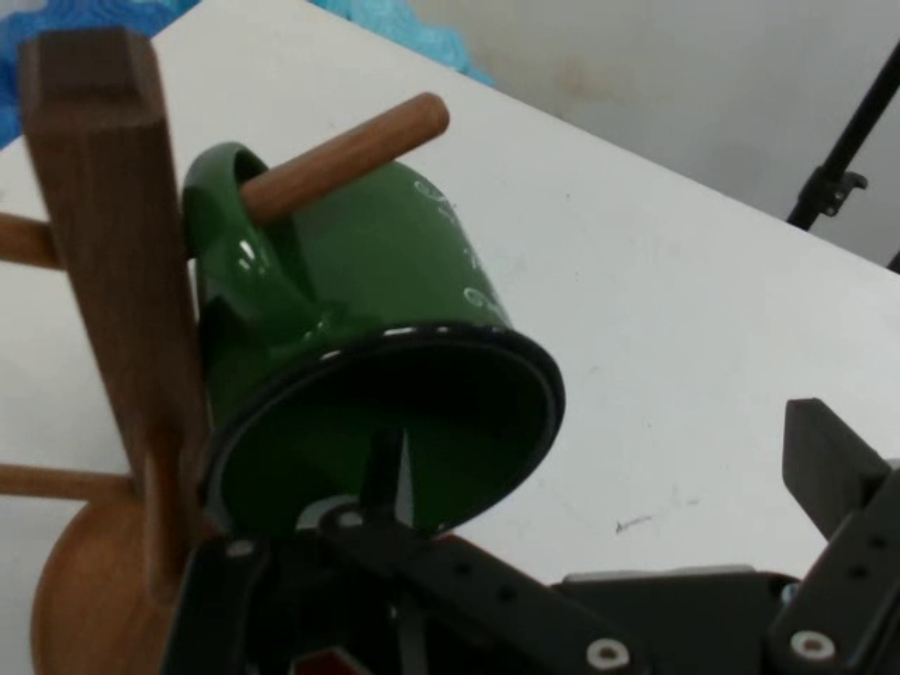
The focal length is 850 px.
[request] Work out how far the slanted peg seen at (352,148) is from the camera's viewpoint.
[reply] Close to 16.9 cm.
